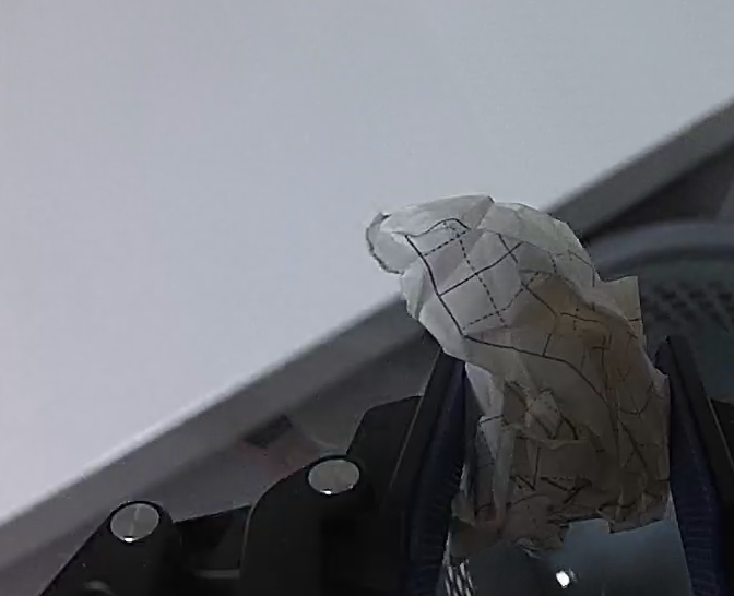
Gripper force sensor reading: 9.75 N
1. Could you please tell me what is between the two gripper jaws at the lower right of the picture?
It is a crumpled, whitish piece of paper-like material printed with dark solid and dashed lines.
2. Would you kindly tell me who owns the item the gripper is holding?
I'm sorry, but the photo doesn't show who owns it, so I can't tell.
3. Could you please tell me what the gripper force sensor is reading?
It reads 9.75 N.
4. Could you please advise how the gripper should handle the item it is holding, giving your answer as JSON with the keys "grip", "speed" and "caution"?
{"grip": "gentle but secure", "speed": "slow", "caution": "avoid pulling or twisting, as it looks thin and could tear"}
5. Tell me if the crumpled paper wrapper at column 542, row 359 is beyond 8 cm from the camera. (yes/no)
Yes.
